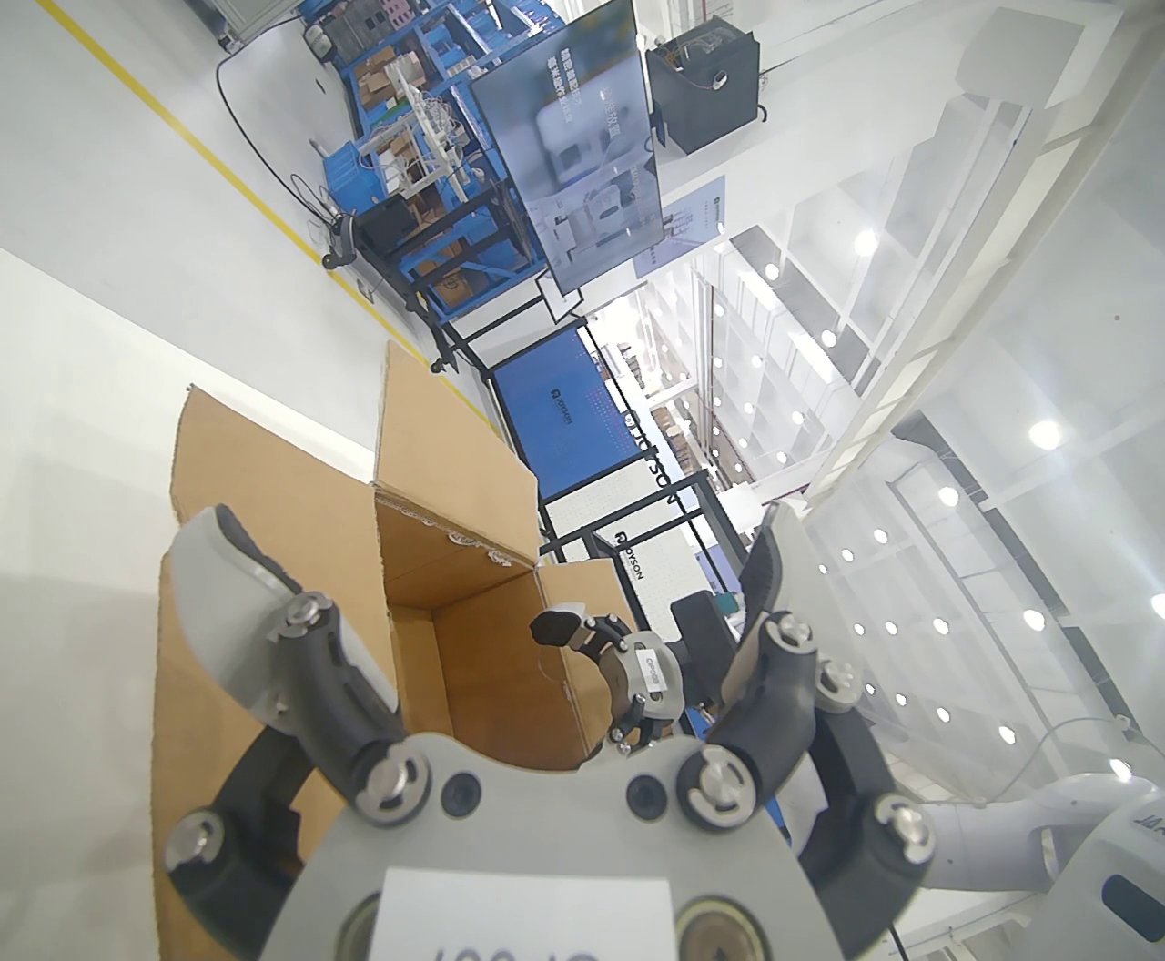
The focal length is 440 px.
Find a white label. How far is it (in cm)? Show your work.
Pixel: (649, 662)
Opposite edges: (645, 650), (658, 691)
Apparent size = sqrt((658 - 645)^2 + (691 - 650)^2) = 43 px
Actual size: about 3.3 cm
Distance = focal length * actual size / apparent size = 440 * 3.3 / 43 = 33.8 cm
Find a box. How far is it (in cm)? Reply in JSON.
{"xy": [426, 555], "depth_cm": 41.4}
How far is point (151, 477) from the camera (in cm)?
30.4
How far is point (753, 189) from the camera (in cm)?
334.0
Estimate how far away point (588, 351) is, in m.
3.725
